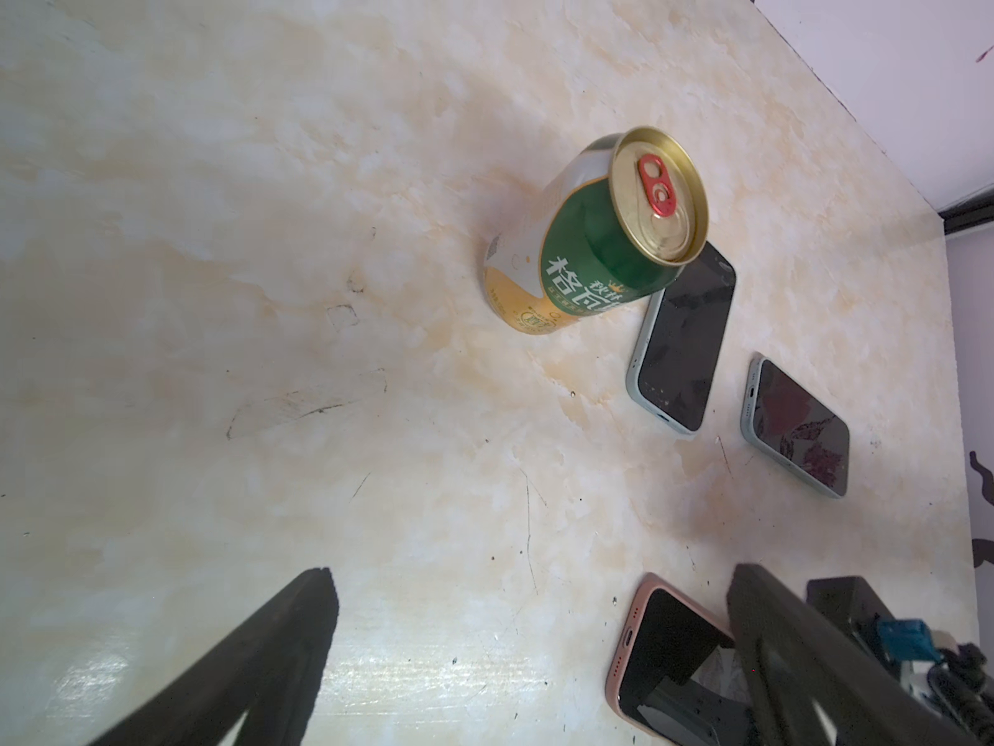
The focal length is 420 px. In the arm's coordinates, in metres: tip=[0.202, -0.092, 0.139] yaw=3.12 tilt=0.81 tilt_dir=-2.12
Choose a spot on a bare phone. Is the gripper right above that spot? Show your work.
Bare phone: pixel (793, 428)
Spot straight below the gripper: (399, 516)
Offset right in the image ≈ 0.340 m
Offset up in the image ≈ 0.046 m
Image right, in the arm's axes = (cos(yaw), sin(yaw)) = (cos(3.12), sin(3.12)) = (-1.000, 0.022)
Image up, in the arm's axes = (-sin(yaw), cos(yaw)) = (-0.022, -1.000)
Move = offset right · image right + offset up · image up = 0.340 · (-1.000, 0.022) + 0.046 · (-0.022, -1.000) = (-0.341, -0.039) m
New position = tip + move = (0.202, -0.092) + (-0.341, -0.039) = (-0.139, -0.131) m
Length of the move = √((-0.341)² + (-0.039)²) = 0.343 m
Lined up (within 0.02 m)? 0.343 ≥ 0.02, so no
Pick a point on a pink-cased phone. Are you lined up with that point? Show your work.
Pink-cased phone: pixel (653, 581)
Spot straight below the gripper: (399, 516)
Offset right in the image ≈ 0.168 m
Offset up in the image ≈ -0.050 m
Image right, in the arm's axes = (cos(yaw), sin(yaw)) = (cos(3.12), sin(3.12)) = (-1.000, 0.022)
Image up, in the arm's axes = (-sin(yaw), cos(yaw)) = (-0.022, -1.000)
Move = offset right · image right + offset up · image up = 0.168 · (-1.000, 0.022) + (-0.050) · (-0.022, -1.000) = (-0.167, 0.054) m
New position = tip + move = (0.202, -0.092) + (-0.167, 0.054) = (0.035, -0.038) m
Length of the move = √((-0.167)² + 0.054²) = 0.176 m
Lined up (within 0.02 m)? 0.176 ≥ 0.02, so no
